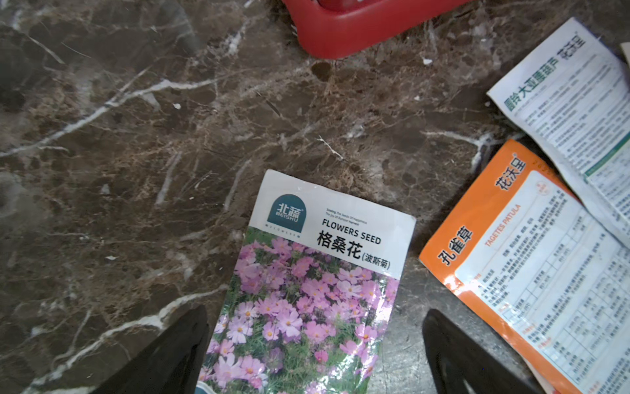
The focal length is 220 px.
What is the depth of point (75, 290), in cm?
16.3
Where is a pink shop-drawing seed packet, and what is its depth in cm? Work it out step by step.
Position in the image: (300, 327)
Opposite edges: (231, 279), (385, 329)
Span in the image = √((385 − 231)² + (329 − 279)²) = 162 px
True span ≈ 11.1 cm
Depth = focal length × true span / span in the image = 220 × 11.1 / 162 = 15.1 cm
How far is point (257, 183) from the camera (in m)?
0.17
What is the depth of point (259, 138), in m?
0.17
